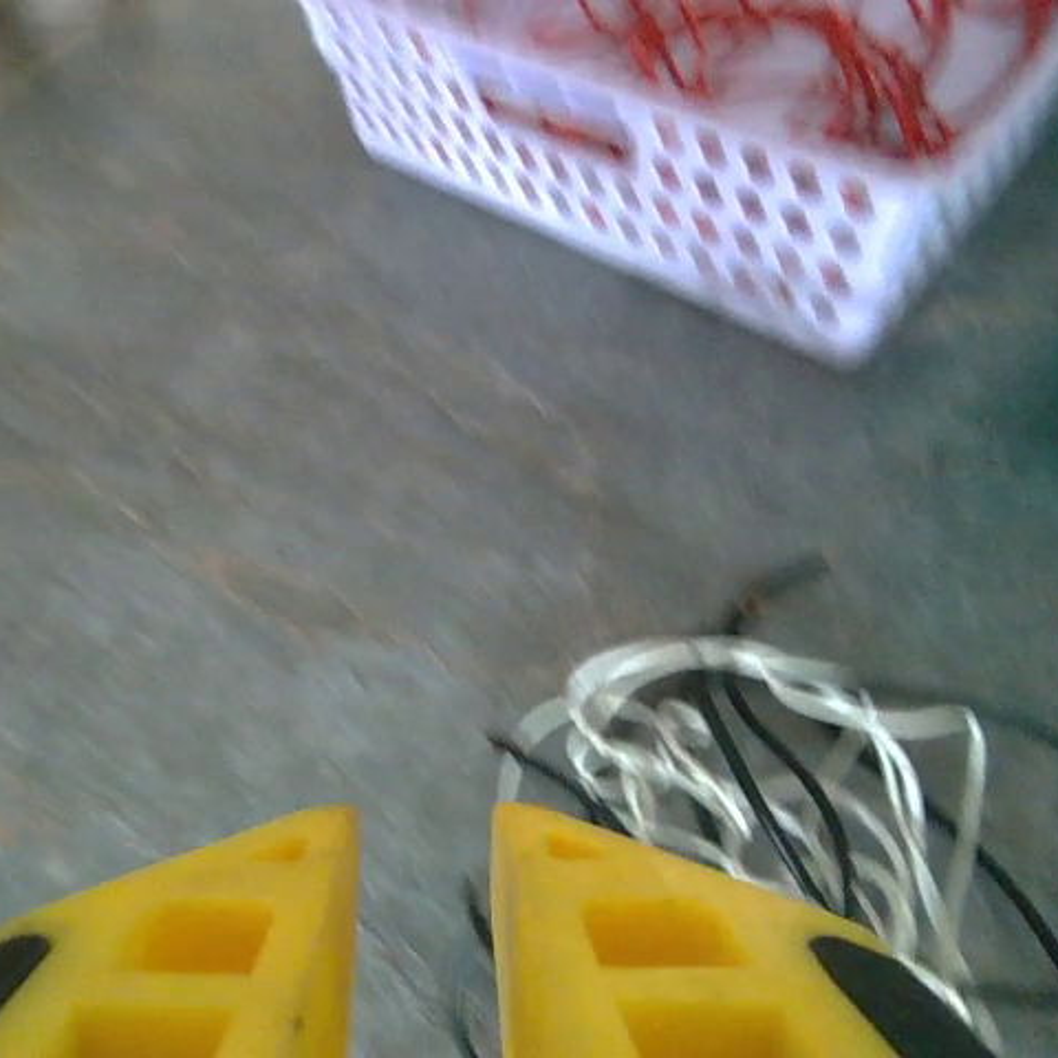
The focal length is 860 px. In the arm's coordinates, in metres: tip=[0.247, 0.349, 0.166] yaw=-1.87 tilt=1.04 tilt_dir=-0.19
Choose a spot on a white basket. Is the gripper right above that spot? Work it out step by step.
White basket: at (810, 241)
Going straight down, the gripper lands at: (535, 978)
Offset right in the image ≈ 0.098 m
Offset up in the image ≈ 0.186 m
Image right, in the arm's axes = (cos(yaw), sin(yaw)) = (cos(-1.87), sin(-1.87)) = (-0.295, -0.956)
Image up, in the arm's axes = (-sin(yaw), cos(yaw)) = (0.956, -0.295)
Move = offset right × image right + offset up × image up = 0.098 × (-0.295, -0.956) + 0.186 × (0.956, -0.295) = (0.149, -0.149) m
Target = tip + move = (0.247, 0.349) + (0.149, -0.149) = (0.396, 0.200) m
Distance to move = √(0.149² + (-0.149)²) = 0.211 m
Lined up (within 0.02 m)? 0.211 ≥ 0.02, so no
